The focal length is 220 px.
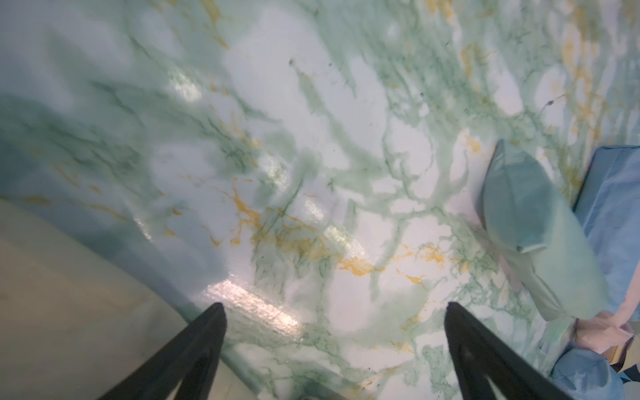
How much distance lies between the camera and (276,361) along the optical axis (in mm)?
134

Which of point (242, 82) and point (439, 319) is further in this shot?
point (439, 319)

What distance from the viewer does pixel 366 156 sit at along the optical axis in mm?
129

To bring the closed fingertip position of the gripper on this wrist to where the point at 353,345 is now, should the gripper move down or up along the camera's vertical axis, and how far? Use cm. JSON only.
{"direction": "down", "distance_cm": 5.4}

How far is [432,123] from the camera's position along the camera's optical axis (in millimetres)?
144

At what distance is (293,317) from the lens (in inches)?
5.21

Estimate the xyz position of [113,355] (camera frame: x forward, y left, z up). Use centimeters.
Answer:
(8.1, 7.9, -5.7)

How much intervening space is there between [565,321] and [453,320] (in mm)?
414

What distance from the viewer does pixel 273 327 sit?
0.13m

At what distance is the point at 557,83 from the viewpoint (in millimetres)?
195

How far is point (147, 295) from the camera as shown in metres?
0.09

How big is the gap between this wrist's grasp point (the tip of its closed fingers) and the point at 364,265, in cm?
5.6

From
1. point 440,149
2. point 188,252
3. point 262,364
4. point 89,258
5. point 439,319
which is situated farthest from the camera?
point 439,319

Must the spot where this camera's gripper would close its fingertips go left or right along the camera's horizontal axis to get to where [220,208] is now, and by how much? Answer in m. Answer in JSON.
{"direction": "left", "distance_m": 0.051}

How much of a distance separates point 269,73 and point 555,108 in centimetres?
25.2

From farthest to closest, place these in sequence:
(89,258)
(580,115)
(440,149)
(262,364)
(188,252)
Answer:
(580,115) > (440,149) > (262,364) > (188,252) > (89,258)

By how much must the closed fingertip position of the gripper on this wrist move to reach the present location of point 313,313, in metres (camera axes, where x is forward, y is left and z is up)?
(0.042, 0.011, -0.022)

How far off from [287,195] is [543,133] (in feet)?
0.77

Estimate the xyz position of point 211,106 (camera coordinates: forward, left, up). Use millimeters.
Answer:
(93, 49, 32)

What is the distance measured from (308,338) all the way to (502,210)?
0.510 feet

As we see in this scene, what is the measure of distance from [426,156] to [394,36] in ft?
0.23

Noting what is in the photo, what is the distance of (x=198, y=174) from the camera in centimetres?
9.6

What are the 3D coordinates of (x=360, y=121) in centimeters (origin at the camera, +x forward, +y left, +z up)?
(12.3, -1.6, 3.4)

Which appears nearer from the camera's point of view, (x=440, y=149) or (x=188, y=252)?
(x=188, y=252)

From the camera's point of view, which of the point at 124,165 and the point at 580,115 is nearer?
the point at 124,165

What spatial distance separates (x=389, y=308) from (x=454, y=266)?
6.7cm

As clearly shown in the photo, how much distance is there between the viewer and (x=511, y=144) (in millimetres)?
174
